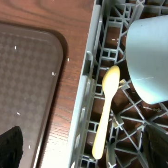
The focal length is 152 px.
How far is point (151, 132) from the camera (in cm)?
7.9
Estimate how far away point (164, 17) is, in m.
0.170
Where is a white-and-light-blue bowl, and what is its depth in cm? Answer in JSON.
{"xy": [160, 55], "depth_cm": 16.1}
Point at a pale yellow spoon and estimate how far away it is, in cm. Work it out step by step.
Location: (104, 112)
Endpoints: (99, 158), (113, 66)
Size in pixels = √((113 − 99)² + (158 − 66)²) = 93 px
Physical size ≈ 15.4 cm
Depth = focal length × physical size ÷ size in pixels = 152 × 15.4 ÷ 93 = 25.2 cm
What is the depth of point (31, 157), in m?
0.293
